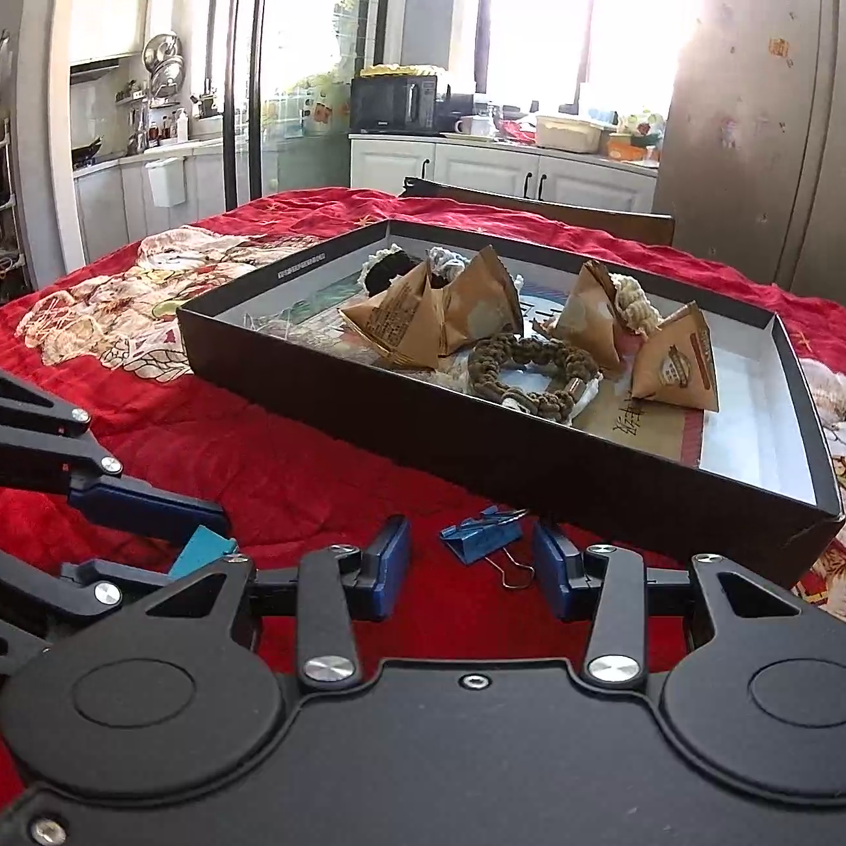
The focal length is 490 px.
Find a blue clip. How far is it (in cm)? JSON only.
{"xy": [474, 539], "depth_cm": 16.3}
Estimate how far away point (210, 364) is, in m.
0.23
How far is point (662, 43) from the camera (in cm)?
148.2
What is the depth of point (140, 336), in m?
0.27
